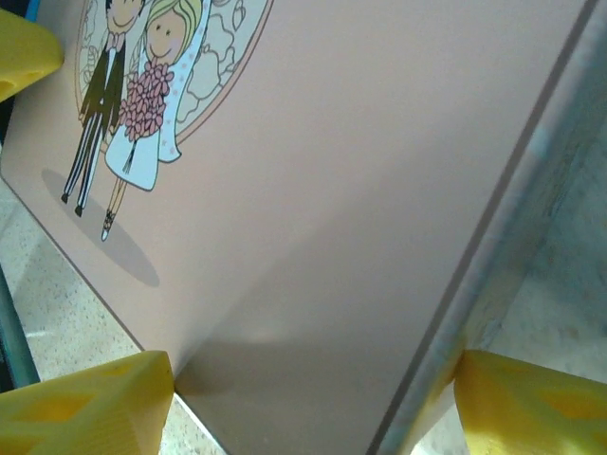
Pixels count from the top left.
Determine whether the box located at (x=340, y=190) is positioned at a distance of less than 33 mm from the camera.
no
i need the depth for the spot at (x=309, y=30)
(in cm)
8.2 cm
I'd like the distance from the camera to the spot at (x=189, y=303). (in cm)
9.7 cm
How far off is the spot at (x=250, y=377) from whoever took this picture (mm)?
83 mm
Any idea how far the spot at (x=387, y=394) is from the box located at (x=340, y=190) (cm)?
3.9 cm
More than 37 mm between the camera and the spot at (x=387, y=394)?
yes
